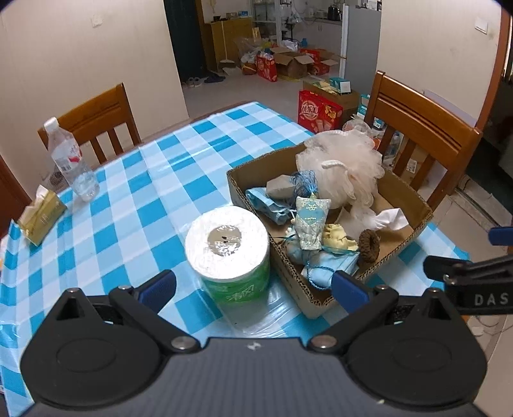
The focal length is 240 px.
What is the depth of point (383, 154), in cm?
72.6
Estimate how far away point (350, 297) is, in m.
0.109
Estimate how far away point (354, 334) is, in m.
0.060
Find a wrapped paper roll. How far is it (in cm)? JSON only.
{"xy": [227, 250], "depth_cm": 26.5}
